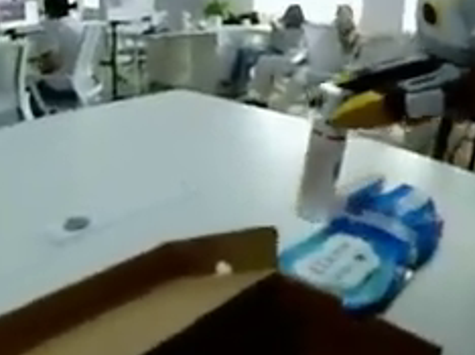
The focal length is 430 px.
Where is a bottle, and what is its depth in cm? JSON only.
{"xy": [323, 157], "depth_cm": 36.6}
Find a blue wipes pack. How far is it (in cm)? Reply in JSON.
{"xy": [382, 234], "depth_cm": 51.6}
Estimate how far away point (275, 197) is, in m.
0.689
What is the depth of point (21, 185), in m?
0.678
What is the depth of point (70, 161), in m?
0.784
